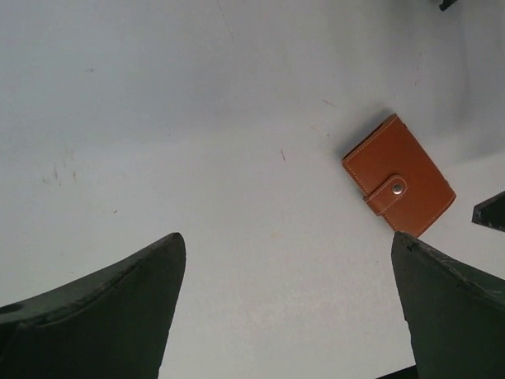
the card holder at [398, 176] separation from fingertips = 0.214 meters
